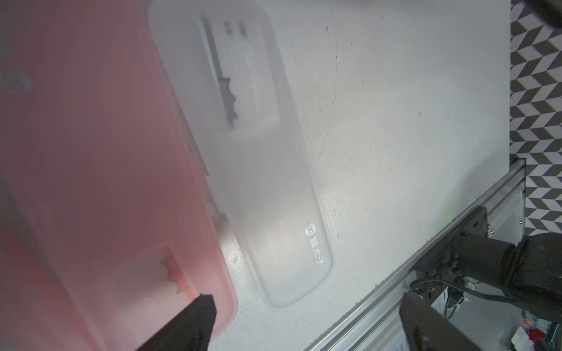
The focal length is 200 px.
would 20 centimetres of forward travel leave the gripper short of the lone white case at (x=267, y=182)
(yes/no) no
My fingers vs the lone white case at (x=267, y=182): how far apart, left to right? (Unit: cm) left by 2.6 centimetres
